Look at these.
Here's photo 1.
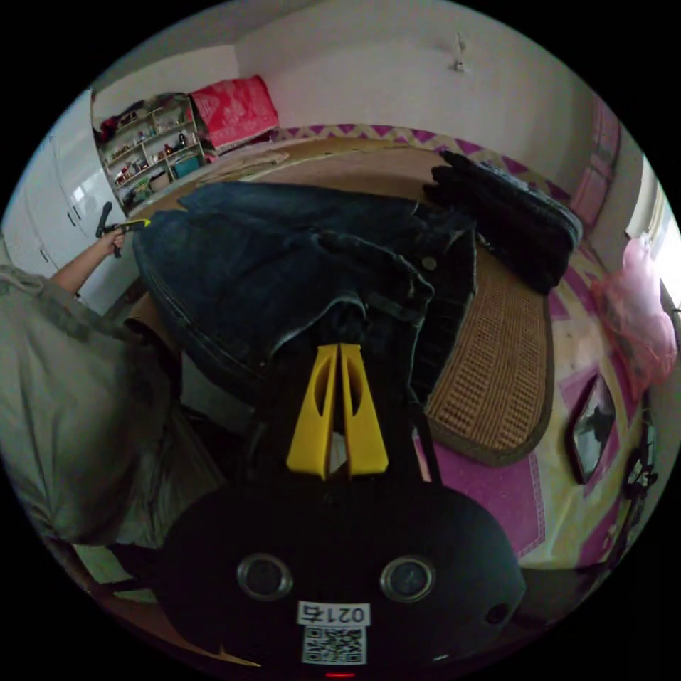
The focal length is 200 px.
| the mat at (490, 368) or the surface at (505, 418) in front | the surface at (505, 418) |
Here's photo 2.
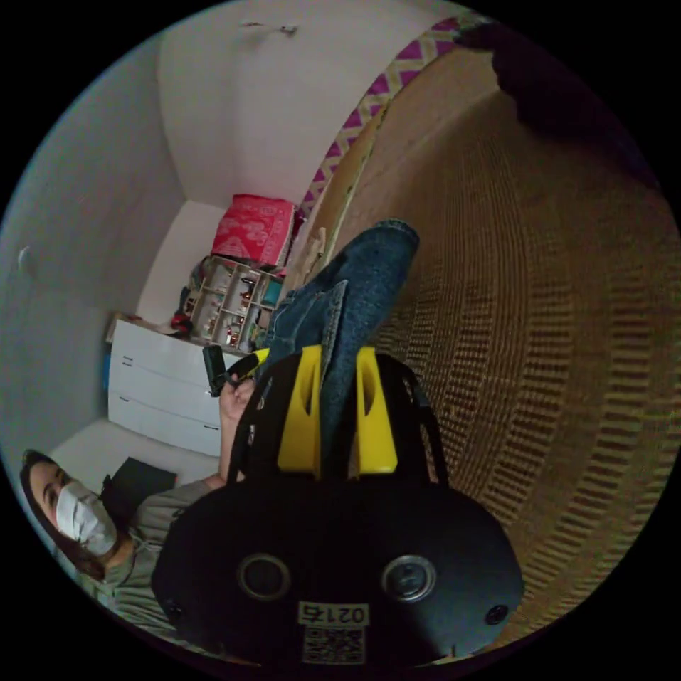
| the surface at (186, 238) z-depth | 81 inches |
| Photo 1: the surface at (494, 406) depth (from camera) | 6 inches |
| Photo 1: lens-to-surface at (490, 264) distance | 11 inches |
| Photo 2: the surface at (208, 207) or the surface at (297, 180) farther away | the surface at (208, 207) |
